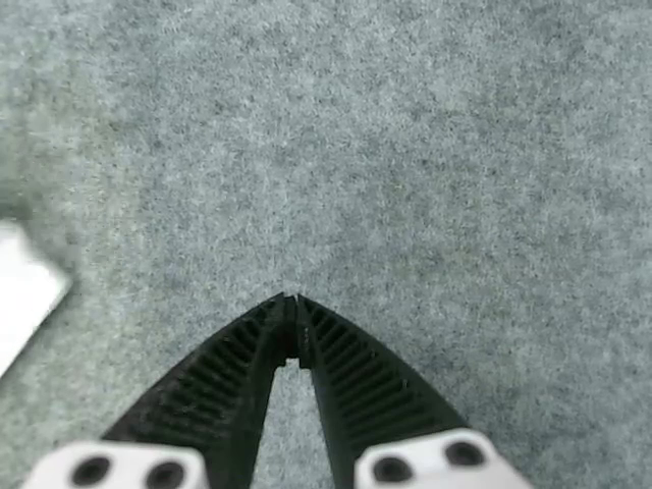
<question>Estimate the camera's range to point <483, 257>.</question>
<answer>11.1 centimetres</answer>
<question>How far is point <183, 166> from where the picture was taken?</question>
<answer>10.9 centimetres</answer>
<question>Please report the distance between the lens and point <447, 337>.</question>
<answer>11.0 centimetres</answer>
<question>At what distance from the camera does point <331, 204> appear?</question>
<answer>10.9 centimetres</answer>
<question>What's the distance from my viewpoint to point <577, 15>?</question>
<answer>11.4 centimetres</answer>
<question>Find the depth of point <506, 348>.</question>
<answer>11.1 centimetres</answer>
